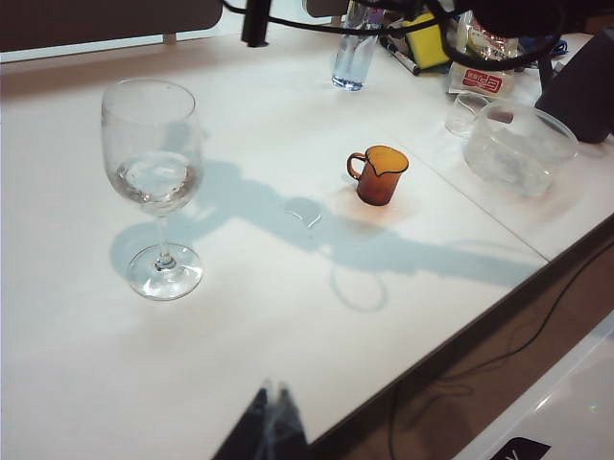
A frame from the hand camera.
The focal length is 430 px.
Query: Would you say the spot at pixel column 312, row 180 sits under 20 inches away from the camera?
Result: no
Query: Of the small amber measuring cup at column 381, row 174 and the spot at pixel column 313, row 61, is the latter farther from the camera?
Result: yes
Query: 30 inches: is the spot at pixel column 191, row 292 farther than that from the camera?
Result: no
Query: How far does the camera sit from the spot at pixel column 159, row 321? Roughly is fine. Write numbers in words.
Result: seventeen inches
